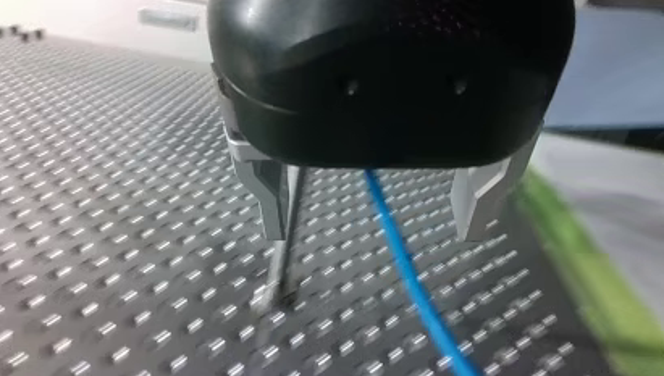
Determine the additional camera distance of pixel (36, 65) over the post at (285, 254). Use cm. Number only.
27.5
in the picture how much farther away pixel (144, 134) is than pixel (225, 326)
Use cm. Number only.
17.2
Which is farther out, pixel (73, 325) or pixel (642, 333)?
pixel (642, 333)
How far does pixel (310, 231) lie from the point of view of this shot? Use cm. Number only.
27.2
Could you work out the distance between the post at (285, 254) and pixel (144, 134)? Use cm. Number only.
20.5
